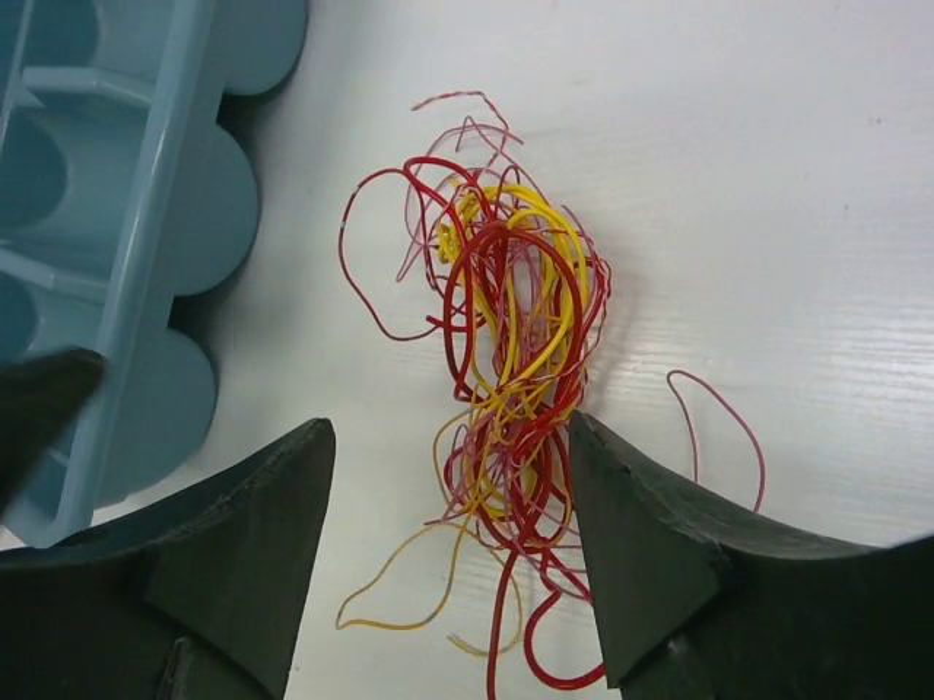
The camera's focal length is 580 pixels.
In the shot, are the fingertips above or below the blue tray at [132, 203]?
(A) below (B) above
A
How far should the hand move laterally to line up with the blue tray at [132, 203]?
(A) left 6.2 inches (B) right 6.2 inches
A
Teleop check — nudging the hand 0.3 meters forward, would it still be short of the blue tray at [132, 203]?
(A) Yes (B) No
B
